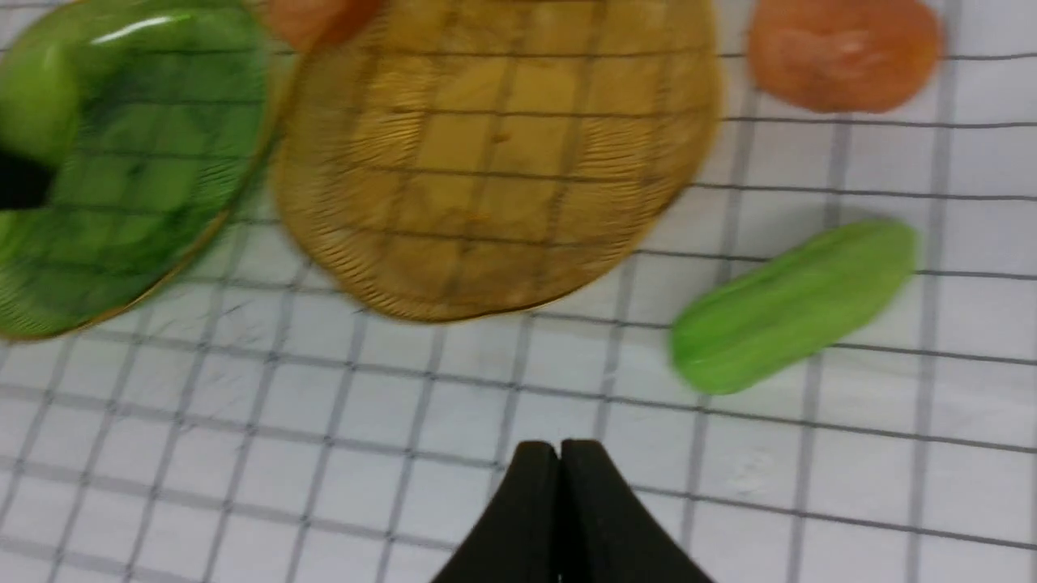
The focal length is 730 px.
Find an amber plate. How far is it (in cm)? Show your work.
Location: (502, 126)
Opposite edges: (276, 161), (702, 161)
Size in the image = 702 - 276 = 426 px
Physical size ≈ 24.7 cm
Distance = focal length * physical size / size in the image = 730 * 24.7 / 426 = 42.3 cm
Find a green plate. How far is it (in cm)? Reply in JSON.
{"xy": [134, 91], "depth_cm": 50.5}
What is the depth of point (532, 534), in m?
0.086
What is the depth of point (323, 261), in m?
0.414
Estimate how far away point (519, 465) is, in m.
0.106
